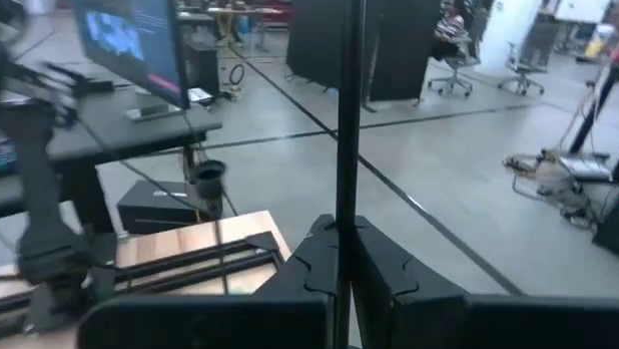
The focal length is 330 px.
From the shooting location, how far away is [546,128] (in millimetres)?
3816

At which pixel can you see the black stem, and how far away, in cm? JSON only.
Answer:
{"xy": [349, 111], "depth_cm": 8.9}

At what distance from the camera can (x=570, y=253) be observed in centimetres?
204.7

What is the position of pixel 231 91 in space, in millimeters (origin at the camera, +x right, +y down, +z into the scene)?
(-967, -1031, 4050)

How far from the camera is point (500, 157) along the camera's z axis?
3136 millimetres

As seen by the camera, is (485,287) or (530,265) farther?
(530,265)

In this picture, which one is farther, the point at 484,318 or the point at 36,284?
the point at 36,284

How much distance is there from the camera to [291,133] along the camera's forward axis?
3280 mm

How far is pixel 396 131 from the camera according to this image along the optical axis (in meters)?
3.501

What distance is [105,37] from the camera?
2.954ft

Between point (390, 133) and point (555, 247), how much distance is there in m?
1.810

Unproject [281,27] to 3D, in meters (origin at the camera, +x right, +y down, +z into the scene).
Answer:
(-0.489, -2.613, 5.756)

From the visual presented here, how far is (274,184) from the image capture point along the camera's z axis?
2.480 m

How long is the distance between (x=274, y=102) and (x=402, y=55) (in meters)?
1.589

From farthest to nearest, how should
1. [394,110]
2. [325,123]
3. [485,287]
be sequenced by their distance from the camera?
[394,110] → [325,123] → [485,287]

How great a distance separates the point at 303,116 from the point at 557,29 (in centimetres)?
429.6

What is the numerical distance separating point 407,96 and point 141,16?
12.270 feet

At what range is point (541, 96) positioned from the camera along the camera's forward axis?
4.909 meters
